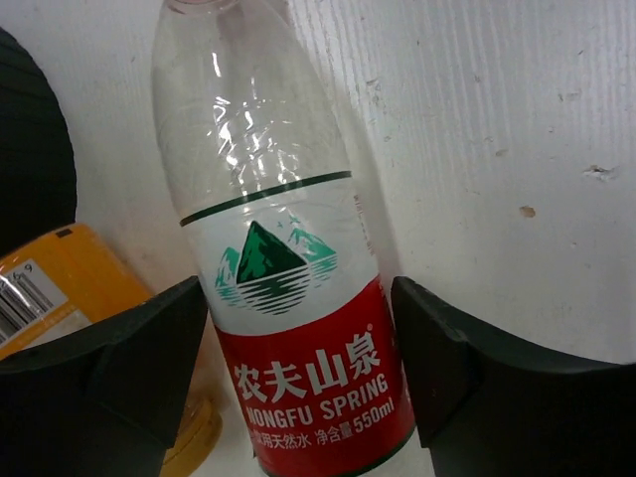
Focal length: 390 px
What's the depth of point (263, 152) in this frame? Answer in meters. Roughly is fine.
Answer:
Looks like 0.12 m.
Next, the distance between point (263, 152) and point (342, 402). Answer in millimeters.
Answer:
I'd say 80 mm.
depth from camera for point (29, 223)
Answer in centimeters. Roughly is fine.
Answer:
Around 18 cm.
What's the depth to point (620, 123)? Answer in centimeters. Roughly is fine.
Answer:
Its depth is about 13 cm.
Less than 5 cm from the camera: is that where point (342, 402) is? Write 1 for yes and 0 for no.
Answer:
0
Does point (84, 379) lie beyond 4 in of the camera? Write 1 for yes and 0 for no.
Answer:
0
